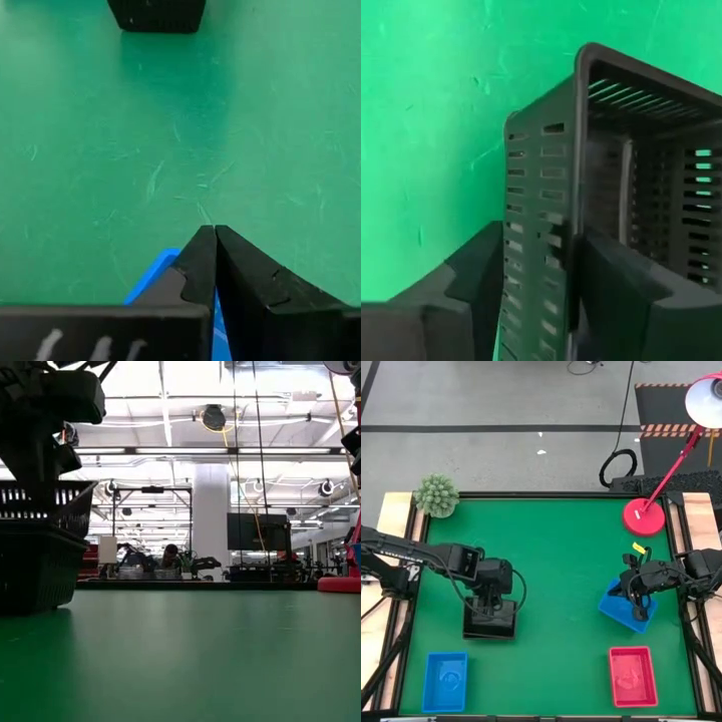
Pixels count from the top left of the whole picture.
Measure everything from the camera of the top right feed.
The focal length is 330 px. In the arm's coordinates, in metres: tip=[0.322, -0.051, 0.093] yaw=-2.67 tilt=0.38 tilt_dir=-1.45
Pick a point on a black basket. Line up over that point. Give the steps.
Black basket: at (626, 190)
Where the gripper would land: (538, 240)
Error right in the image ≈ 0.080 m
Error up in the image ≈ 0.013 m
Image right, in the arm's axes = (cos(yaw), sin(yaw)) = (cos(-2.67), sin(-2.67)) = (-0.891, -0.454)
Image up, in the arm's axes = (-sin(yaw), cos(yaw)) = (0.454, -0.891)
Move = error right * image right + error up * image up = 0.080 * (-0.891, -0.454) + 0.013 * (0.454, -0.891) = (-0.065, -0.048) m
Target = tip + move = (0.322, -0.051) + (-0.065, -0.048) = (0.257, -0.099) m
Length of the move = sqrt((-0.065)^2 + (-0.048)^2) = 0.081 m
Lined up already (within 0.02 m)? 0.081 >= 0.02, so no
